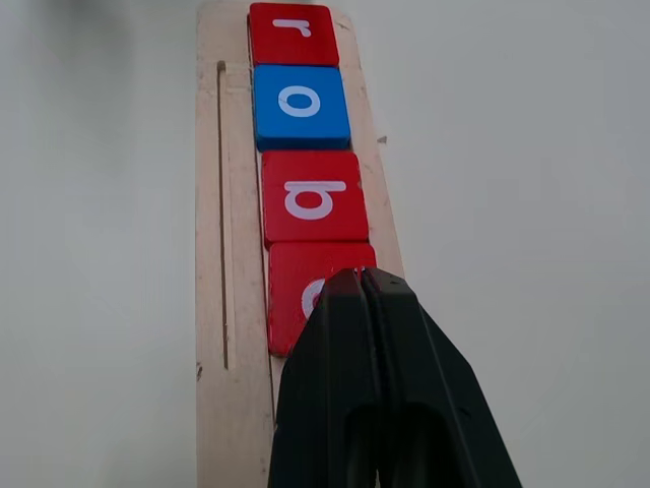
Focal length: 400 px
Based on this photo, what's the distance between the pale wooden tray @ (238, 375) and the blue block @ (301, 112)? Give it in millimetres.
Close to 86 millimetres.
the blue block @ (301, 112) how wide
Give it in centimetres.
Looks like 3.2 centimetres.
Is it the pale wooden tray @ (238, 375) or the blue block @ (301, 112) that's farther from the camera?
That's the blue block.
